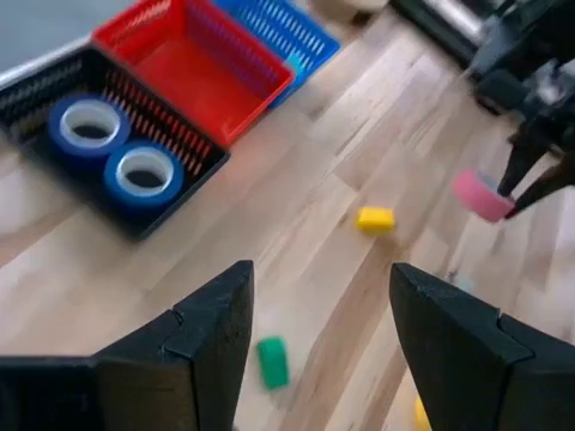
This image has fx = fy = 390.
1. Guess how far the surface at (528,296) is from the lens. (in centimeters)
Approximately 47.1 centimetres
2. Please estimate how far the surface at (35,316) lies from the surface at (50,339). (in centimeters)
Approximately 2.0 centimetres
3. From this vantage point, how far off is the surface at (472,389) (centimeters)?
Approximately 6.7 centimetres
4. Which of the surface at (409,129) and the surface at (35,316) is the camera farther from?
The surface at (409,129)
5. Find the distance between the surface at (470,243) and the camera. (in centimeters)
Approximately 47.4 centimetres
